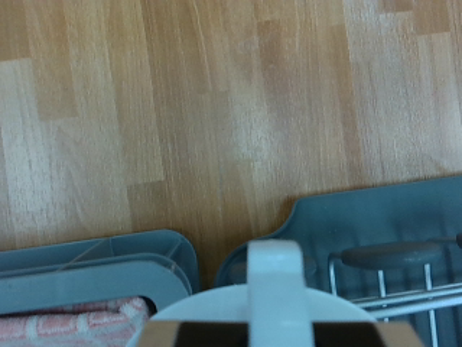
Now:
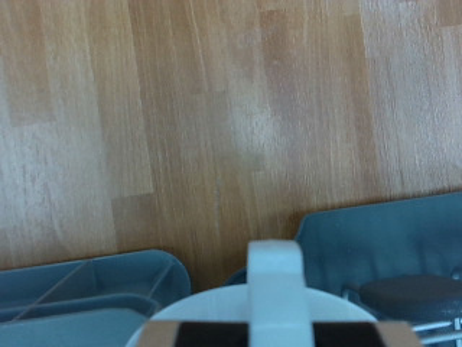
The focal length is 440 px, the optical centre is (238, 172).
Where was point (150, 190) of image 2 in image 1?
[161, 177]
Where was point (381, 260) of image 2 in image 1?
[364, 239]
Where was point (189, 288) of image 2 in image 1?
[196, 263]
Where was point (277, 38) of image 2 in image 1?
[273, 45]
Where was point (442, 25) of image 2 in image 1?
[417, 34]
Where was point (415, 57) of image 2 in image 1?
[393, 62]
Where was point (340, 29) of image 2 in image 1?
[327, 37]
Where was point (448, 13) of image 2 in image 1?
[422, 24]
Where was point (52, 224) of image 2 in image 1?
[74, 207]
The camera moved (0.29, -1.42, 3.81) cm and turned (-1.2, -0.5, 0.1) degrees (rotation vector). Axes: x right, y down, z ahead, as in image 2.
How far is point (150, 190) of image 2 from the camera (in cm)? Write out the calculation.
Same point in image 1: (161, 177)
Lens distortion: small
Corrected for the turn = (161, 177) rotated by (1.2, 0.5, -0.1) degrees = (165, 168)
Disparity in y = 168 - 190 = -22 px
Pixels from centre = 168 - 172 = -4 px
Depth = (focal length * move down - pixels from centre * move ahead) / disparity = (440 * (-1.42) - (-4) * 3.81) / (-22) = (-624.8 - (-15.24)) / (-22) = -609.56 / (-22) = 27.7 cm
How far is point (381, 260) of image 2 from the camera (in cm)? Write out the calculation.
Same point in image 1: (364, 239)
Lens distortion: small
Corrected for the turn = (364, 239) rotated by (1.2, 0.5, -0.1) degrees = (368, 230)
Disparity in y = 230 - 260 = -30 px
Pixels from centre = 230 - 172 = 58 px
Depth = (focal length * move down - pixels from centre * move ahead) / disparity = (440 * (-1.42) - 58 * 3.81) / (-30) = (-624.8 - 220.98) / (-30) = -845.78 / (-30) = 28.2 cm
